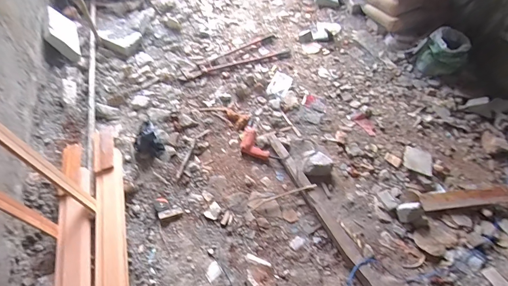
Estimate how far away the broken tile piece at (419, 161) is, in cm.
173.1
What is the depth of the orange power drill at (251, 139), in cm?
166.4
